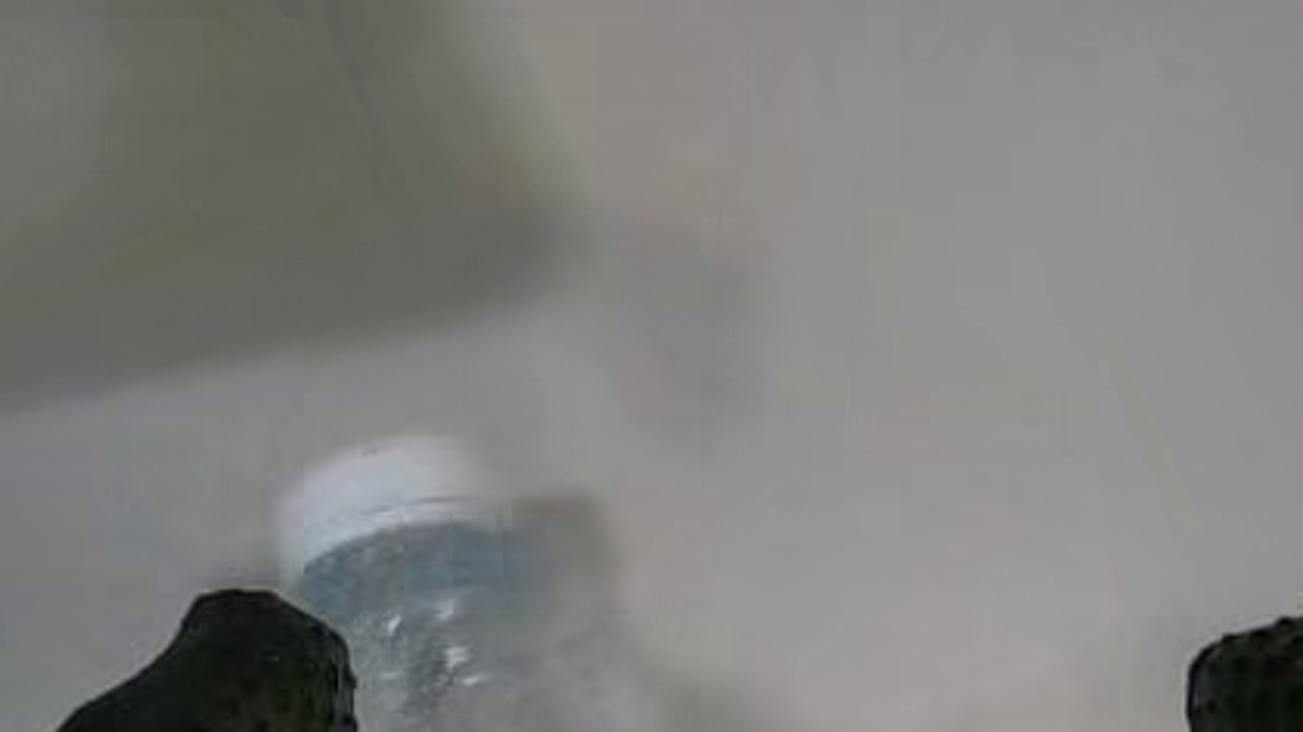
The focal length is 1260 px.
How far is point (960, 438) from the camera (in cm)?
20.8
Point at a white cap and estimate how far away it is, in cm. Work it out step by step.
Pixel: (414, 479)
Endpoints: (278, 526), (481, 468)
Apparent span = √((481 - 278)² + (526 - 468)²) = 211 px
Real span ≈ 2.8 cm
Depth = focal length · real span / apparent span = 1260 · 2.8 / 211 = 16.7 cm
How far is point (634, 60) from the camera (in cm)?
22.9
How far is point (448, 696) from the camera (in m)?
0.16
